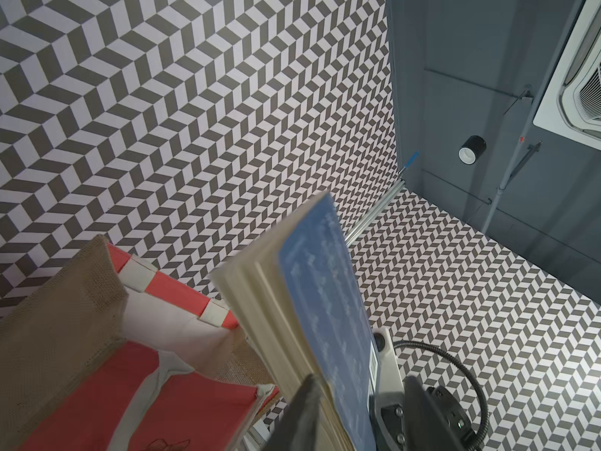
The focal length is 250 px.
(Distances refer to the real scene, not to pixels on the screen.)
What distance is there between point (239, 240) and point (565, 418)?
97.2cm

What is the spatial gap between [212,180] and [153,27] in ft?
0.840

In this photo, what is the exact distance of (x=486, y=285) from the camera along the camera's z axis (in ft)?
2.583

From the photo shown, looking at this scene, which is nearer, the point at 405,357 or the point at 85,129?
the point at 85,129

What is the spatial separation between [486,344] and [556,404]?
198mm

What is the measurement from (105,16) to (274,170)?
0.376m

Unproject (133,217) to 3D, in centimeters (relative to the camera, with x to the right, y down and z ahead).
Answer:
(-31.7, -1.3, 52.5)

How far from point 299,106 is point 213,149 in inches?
8.89

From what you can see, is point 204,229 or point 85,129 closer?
point 85,129

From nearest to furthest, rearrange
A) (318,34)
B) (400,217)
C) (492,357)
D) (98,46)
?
(98,46) → (318,34) → (492,357) → (400,217)

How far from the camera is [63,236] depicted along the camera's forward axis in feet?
1.546

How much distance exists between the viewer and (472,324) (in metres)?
0.746

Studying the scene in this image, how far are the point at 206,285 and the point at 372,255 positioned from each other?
1.899 feet

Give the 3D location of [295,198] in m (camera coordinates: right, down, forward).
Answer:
(-0.009, -0.074, 0.760)

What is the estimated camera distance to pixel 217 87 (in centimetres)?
48.6

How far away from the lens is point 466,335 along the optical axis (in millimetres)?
737

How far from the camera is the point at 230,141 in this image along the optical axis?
55.9 cm

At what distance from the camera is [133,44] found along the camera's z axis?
0.393 metres

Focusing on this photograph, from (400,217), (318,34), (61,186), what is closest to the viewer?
(61,186)

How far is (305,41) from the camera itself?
54.2 centimetres

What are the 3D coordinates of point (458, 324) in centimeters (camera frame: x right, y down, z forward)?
(50.8, 29.8, 75.6)

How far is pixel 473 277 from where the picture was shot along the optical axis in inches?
31.90

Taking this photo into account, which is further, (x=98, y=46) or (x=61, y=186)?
(x=61, y=186)
